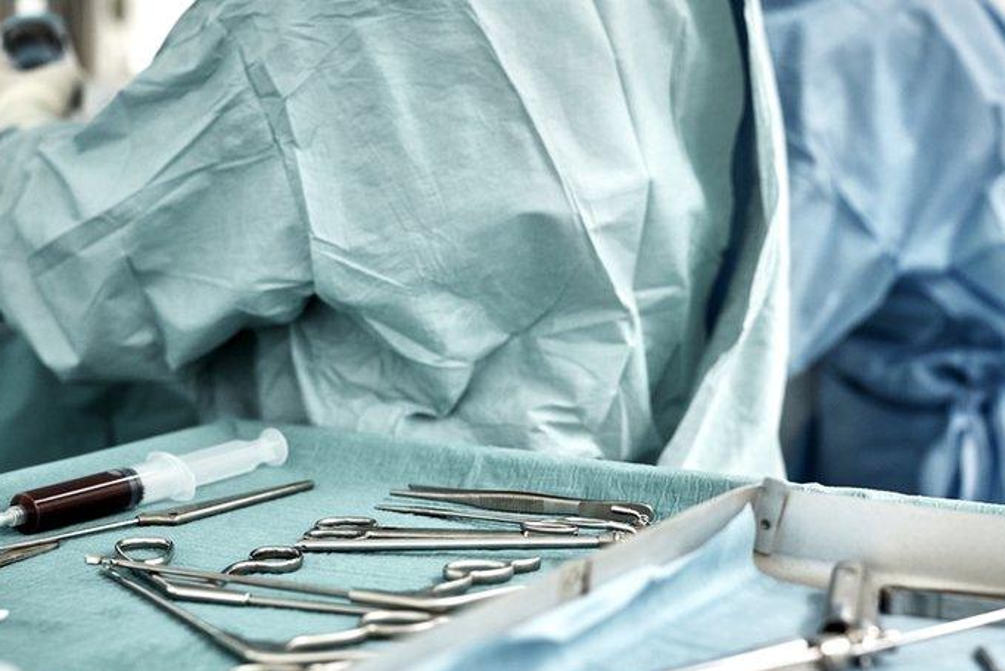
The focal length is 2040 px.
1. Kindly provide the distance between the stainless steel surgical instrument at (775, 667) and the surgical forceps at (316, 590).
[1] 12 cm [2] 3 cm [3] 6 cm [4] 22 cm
[4]
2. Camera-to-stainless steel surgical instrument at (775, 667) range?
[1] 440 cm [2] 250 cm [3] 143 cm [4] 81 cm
[4]
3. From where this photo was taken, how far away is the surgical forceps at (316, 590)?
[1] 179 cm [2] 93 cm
[2]
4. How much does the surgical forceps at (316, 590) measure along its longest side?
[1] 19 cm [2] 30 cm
[1]
